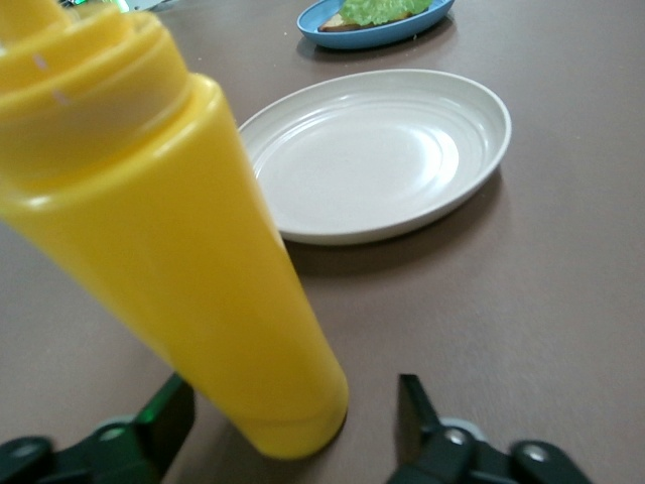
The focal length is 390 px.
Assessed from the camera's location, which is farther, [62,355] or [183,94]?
[62,355]

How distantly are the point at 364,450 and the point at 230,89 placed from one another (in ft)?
1.357

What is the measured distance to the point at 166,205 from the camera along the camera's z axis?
2.51 inches

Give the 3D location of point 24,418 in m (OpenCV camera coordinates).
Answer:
(-0.149, 0.087, 0.192)

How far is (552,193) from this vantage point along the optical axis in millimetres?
224

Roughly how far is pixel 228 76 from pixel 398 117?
0.889 feet

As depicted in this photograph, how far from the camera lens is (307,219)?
240 millimetres

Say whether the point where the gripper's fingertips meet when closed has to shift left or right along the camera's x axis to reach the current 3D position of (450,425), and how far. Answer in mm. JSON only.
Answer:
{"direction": "right", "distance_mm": 58}

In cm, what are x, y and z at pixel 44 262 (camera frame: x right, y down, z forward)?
(-20.5, 1.4, 28.3)

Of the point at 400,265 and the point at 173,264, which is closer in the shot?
the point at 173,264

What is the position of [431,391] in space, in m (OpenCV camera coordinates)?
(0.044, 0.061, 0.159)

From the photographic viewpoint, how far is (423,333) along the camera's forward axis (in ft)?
0.586

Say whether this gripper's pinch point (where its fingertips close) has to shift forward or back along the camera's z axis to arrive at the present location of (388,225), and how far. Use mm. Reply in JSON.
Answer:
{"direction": "forward", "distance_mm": 27}

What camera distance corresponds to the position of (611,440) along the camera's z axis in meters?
0.135

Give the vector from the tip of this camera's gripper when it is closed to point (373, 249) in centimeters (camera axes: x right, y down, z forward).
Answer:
(3.8, -5.6, 5.8)

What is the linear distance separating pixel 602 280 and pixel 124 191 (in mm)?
200

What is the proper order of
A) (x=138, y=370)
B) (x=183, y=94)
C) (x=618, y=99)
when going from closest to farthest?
(x=183, y=94) → (x=138, y=370) → (x=618, y=99)

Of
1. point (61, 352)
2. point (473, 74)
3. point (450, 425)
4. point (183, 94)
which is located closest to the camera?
point (183, 94)

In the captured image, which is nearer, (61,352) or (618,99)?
(61,352)

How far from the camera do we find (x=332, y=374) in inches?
5.36

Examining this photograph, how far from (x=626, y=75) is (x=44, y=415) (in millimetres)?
439

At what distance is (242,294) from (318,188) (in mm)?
187

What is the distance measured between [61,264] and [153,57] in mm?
41

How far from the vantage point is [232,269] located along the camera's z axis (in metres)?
0.079

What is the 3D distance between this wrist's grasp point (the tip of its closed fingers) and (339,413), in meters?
0.023

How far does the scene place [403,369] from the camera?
0.169 m

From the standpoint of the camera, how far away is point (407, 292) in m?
0.196
